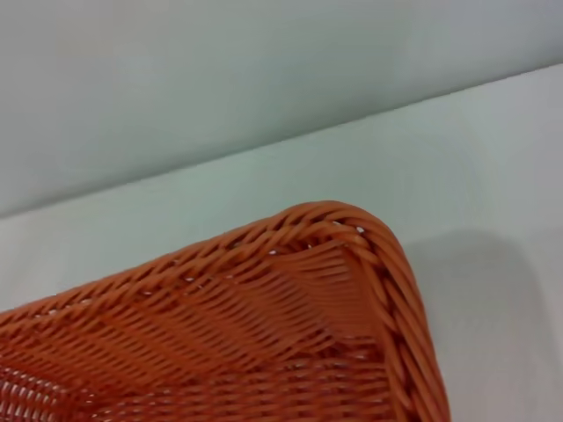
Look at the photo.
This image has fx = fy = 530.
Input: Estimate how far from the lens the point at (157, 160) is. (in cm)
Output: 51.4 cm
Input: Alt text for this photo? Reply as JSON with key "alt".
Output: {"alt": "Corner of an orange-red woven basket on a pale surface"}
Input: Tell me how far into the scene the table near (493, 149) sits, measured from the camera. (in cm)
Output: 36.0 cm
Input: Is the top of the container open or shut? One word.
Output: Open
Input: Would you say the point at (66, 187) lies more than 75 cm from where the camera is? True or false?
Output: false
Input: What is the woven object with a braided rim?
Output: A basket
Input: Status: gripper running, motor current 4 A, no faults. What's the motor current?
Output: 4 A
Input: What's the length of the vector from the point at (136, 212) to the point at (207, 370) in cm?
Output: 22.1 cm
